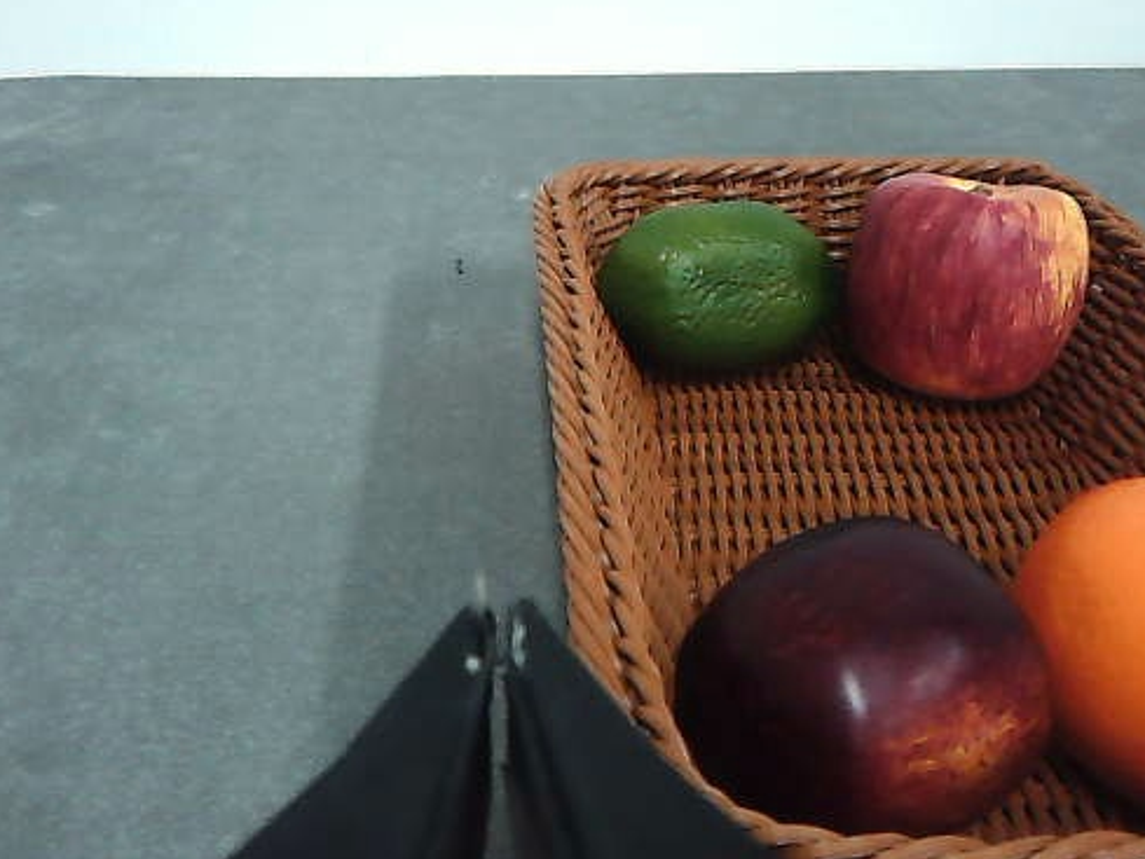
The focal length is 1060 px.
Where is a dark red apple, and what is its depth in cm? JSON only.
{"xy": [865, 677], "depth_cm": 18.8}
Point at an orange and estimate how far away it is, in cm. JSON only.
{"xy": [1134, 637], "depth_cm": 20.3}
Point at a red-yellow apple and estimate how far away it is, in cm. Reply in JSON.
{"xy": [963, 284], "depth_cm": 32.0}
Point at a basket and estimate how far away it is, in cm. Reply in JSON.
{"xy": [614, 502], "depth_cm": 22.8}
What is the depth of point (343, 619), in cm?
29.2
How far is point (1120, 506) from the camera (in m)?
0.227
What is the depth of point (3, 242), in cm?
49.9
